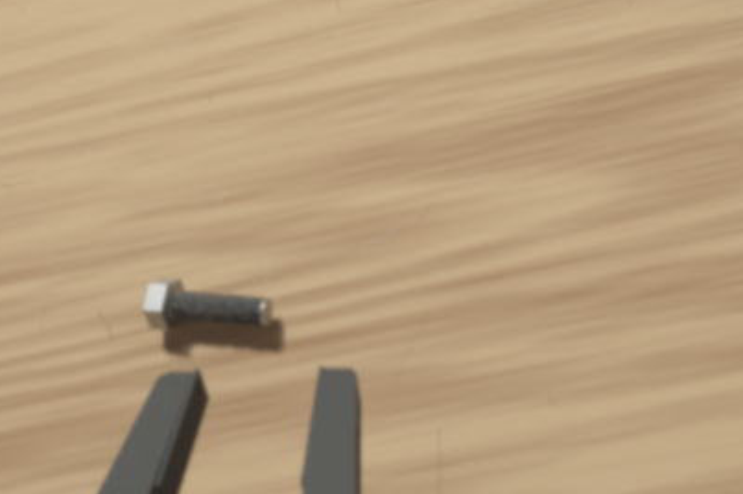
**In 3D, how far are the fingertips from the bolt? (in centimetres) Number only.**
4.3

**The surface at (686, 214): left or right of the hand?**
right

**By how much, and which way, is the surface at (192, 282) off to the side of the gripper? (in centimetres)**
left: 2.6

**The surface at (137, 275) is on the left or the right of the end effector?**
left

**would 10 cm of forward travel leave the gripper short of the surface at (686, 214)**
No

